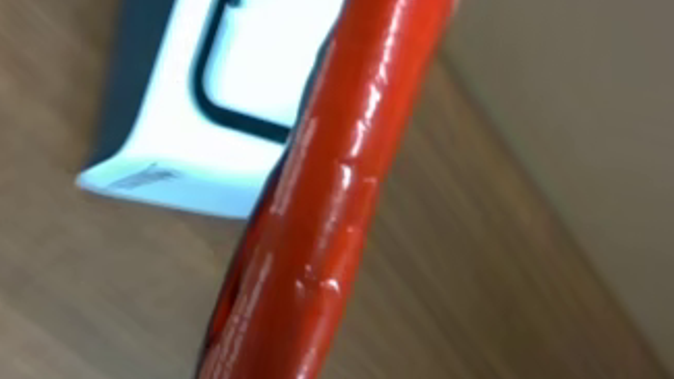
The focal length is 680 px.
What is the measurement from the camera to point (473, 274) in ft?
1.343

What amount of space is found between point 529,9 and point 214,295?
0.650 feet

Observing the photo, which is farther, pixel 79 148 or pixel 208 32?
pixel 79 148

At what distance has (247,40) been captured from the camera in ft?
0.677

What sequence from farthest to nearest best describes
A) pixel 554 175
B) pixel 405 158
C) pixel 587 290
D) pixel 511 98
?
1. pixel 587 290
2. pixel 554 175
3. pixel 511 98
4. pixel 405 158

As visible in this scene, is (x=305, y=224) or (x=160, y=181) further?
(x=160, y=181)

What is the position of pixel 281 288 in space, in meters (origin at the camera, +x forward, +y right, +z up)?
(0.066, -0.006, -0.010)

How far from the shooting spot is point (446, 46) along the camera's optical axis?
1.245 ft

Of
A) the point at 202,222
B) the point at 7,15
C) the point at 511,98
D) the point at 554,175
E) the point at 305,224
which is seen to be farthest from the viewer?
the point at 554,175

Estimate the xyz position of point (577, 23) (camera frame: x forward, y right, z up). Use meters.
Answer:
(0.333, 0.107, 0.076)

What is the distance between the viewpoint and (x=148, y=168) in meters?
0.212

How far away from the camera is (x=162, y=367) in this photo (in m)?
0.263

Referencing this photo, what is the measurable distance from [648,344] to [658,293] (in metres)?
0.083

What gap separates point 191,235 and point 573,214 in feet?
0.913

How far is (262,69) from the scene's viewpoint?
0.697 ft

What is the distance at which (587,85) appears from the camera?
14.29 inches

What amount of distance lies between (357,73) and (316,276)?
20 millimetres

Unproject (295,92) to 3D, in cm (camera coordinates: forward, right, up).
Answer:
(22.2, -1.4, 3.2)

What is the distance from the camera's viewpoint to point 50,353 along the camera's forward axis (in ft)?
0.755

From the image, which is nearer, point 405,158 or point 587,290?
point 405,158

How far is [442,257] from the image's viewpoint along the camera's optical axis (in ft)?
1.277

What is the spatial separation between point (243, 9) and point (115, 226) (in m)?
0.100

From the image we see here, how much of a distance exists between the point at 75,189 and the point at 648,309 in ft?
1.401
